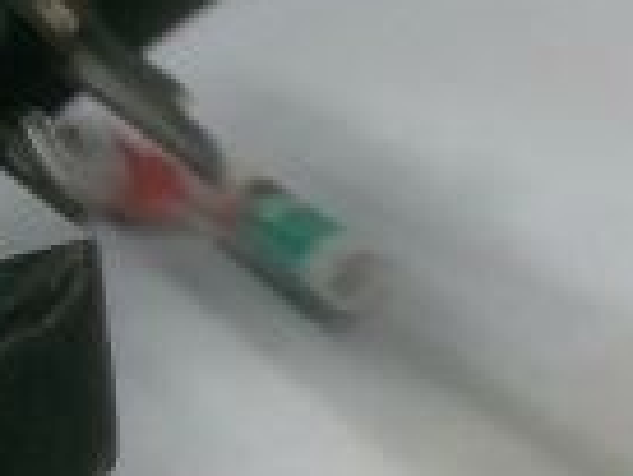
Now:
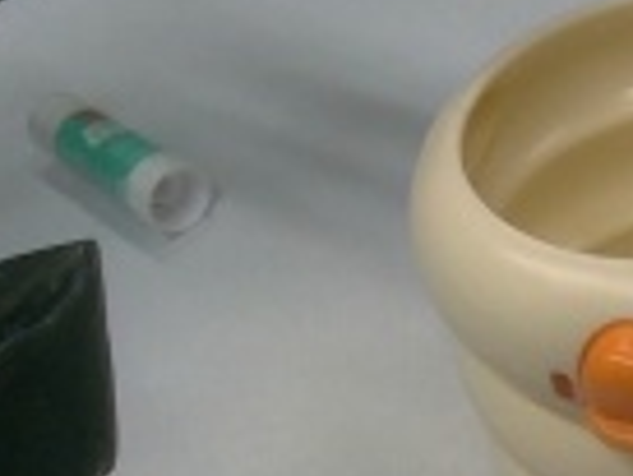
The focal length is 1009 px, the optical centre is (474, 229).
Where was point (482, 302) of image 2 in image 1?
out of view
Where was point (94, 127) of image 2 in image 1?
[270, 200]
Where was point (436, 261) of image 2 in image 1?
out of view
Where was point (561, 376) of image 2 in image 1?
out of view
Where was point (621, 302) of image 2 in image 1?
out of view
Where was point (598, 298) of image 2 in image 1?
out of view
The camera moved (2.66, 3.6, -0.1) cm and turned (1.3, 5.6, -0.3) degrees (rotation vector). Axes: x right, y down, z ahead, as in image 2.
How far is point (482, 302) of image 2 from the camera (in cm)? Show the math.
Match in image 1: out of view, so can't triangulate
Estimated depth: about 16.3 cm
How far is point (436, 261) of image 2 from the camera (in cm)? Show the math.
Match in image 1: out of view, so can't triangulate
Estimated depth: about 17.5 cm
